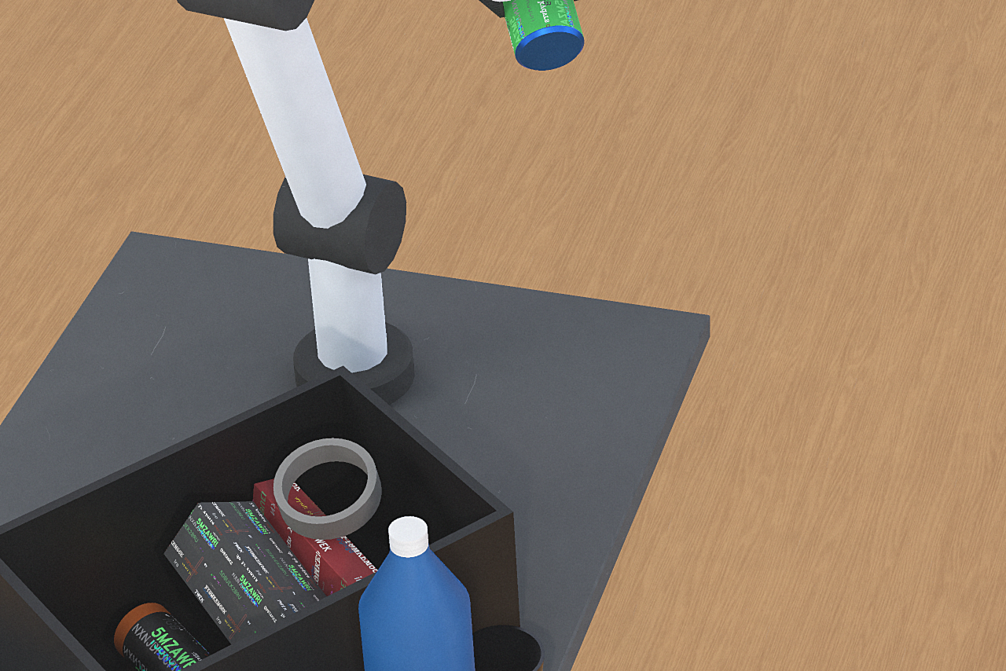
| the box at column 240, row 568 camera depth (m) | 2.73 |
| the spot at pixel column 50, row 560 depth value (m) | 2.77 |
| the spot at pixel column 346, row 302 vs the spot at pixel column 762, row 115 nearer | spot at pixel column 346, row 302 |
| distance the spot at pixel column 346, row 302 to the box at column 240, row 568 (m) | 0.39 |
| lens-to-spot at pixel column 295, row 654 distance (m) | 2.63 |
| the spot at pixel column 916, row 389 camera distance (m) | 4.50 |
